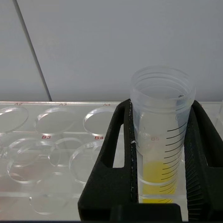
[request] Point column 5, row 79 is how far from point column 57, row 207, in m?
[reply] 0.209 m
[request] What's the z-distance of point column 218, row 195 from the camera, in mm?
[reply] 64 mm
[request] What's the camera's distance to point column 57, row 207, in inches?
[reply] 6.7 in
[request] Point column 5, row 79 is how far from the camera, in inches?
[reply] 12.1 in
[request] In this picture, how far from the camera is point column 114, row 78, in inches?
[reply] 11.1 in
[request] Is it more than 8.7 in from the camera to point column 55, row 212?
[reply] no
